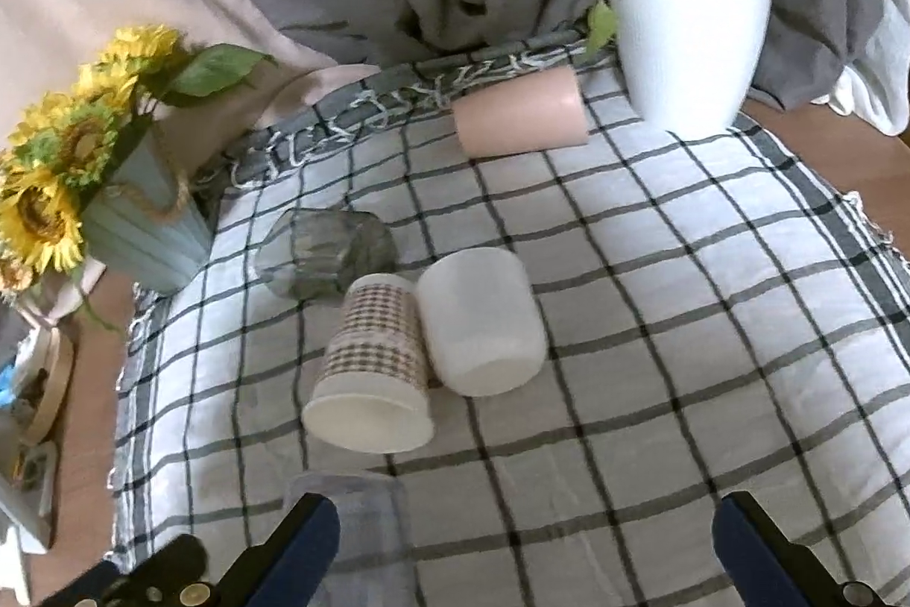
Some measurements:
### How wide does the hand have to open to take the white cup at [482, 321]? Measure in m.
0.064 m

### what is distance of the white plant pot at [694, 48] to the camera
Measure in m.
0.274 m

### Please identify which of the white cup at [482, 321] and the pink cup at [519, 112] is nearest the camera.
The white cup

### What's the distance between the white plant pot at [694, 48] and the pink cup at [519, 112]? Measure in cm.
15.2 cm

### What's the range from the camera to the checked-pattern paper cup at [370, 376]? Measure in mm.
221 mm

